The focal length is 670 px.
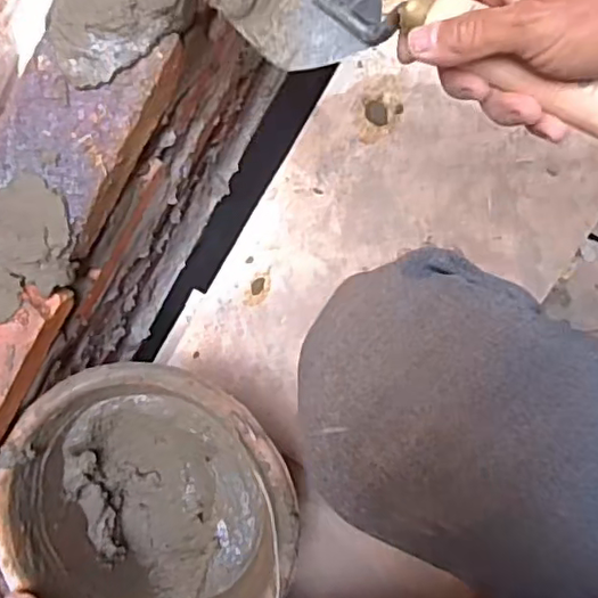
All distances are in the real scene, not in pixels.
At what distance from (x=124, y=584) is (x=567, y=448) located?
1.655 ft

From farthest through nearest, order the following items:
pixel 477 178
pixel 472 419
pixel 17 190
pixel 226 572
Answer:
pixel 477 178 > pixel 226 572 > pixel 17 190 > pixel 472 419

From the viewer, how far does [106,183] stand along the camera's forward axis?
1.669 feet

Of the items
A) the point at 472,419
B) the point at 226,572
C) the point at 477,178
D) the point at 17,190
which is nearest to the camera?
the point at 472,419

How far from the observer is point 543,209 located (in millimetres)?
695

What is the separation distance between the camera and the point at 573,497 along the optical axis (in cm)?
25.5

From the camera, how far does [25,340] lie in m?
0.512

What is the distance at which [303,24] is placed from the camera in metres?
0.380

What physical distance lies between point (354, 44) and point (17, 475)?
1.432ft

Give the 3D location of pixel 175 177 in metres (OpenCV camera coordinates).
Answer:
(-0.120, -0.118, 0.646)

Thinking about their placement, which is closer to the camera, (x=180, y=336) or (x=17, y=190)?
(x=17, y=190)

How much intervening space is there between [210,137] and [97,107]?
199 millimetres

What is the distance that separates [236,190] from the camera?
2.580 ft

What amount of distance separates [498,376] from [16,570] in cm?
46.7

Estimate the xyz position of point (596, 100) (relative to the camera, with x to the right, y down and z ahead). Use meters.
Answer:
(0.136, -0.091, 0.321)

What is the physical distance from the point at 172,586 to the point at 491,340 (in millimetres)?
485

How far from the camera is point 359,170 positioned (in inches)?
27.82

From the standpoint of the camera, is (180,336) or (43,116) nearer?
(43,116)

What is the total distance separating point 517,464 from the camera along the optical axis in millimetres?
247

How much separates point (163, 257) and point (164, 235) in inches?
1.88

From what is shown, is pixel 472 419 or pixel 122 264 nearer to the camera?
pixel 472 419

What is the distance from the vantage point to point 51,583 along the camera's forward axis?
1.834ft

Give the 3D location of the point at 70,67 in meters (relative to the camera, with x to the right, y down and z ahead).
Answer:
(-0.172, -0.173, 0.495)
